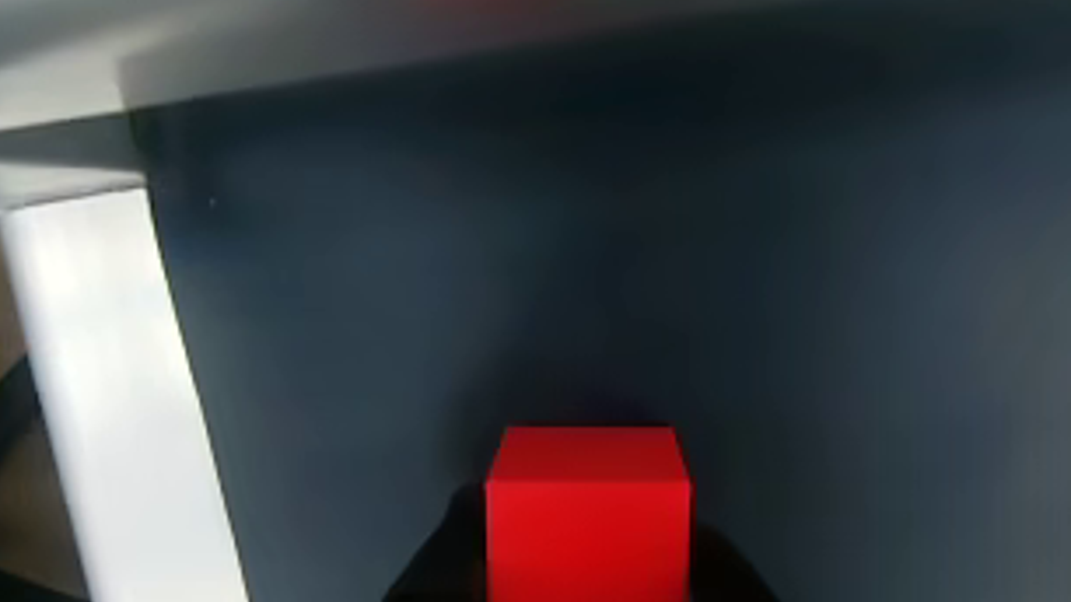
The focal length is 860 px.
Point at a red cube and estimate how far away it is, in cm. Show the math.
Position in the image: (589, 544)
Edge pixels: (488, 551), (687, 551)
Span in the image = 687 - 488 = 199 px
Real span ~ 3.1 cm
Distance from the camera = focal length * real span / span in the image = 860 * 3.1 / 199 = 13.4 cm
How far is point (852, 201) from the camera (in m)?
0.169
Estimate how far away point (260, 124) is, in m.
0.165
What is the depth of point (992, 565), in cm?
17.0
